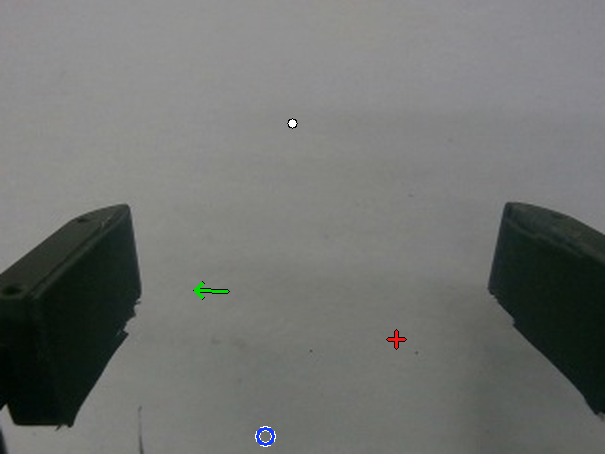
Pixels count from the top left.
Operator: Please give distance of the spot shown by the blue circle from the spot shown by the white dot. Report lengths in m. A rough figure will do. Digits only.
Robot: 0.10
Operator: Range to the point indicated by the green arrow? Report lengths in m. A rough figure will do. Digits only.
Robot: 0.12
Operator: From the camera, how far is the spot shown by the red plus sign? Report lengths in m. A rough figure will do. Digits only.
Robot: 0.11
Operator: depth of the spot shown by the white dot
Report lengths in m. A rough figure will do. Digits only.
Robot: 0.15
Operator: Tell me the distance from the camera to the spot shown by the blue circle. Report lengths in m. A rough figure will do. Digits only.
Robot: 0.10
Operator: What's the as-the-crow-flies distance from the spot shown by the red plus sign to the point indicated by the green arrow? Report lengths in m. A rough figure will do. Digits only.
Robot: 0.06
